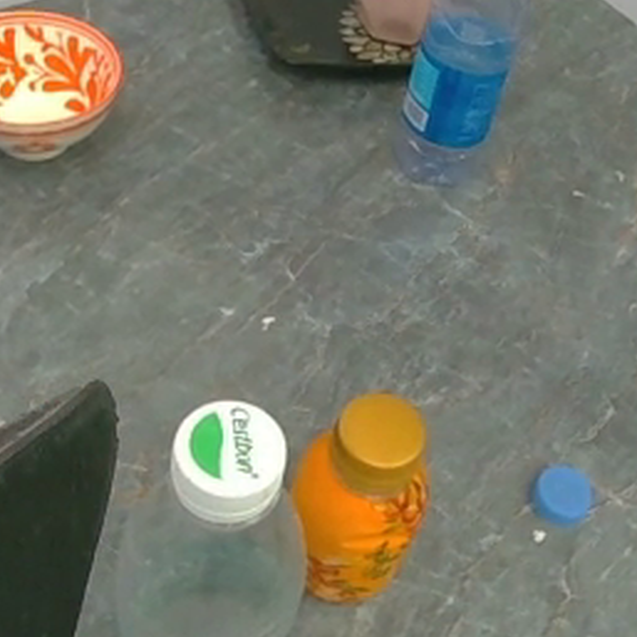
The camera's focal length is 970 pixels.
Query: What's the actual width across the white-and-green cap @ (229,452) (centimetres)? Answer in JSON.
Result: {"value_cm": 3.1}
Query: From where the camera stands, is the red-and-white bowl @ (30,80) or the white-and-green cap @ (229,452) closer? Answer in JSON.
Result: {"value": "white-and-green cap"}
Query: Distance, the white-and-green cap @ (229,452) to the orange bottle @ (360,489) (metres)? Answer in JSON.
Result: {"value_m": 0.155}
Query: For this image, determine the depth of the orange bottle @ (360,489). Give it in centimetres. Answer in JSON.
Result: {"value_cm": 41.8}
